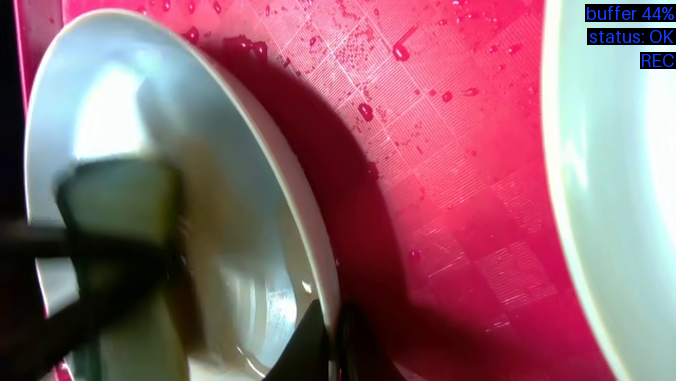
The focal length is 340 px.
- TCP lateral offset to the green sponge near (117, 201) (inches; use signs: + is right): -3
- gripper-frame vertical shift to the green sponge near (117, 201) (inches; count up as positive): 1
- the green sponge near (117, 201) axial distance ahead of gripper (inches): 1
